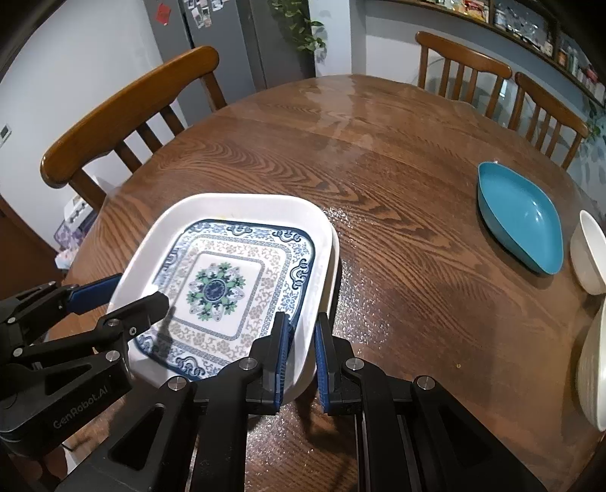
far object the blue-patterned square plate at pixel column 216, row 291 vs the large white square plate at pixel column 235, row 201: The large white square plate.
far object pixel column 331, row 160 vs pixel column 178, row 128: Pixel column 178, row 128.
far object pixel column 368, row 306 vs pixel column 195, row 170: Pixel column 195, row 170.
far object pixel column 264, row 246 vs pixel column 311, row 302: Pixel column 264, row 246.
depth of pixel column 367, row 310: 15.0 centimeters.
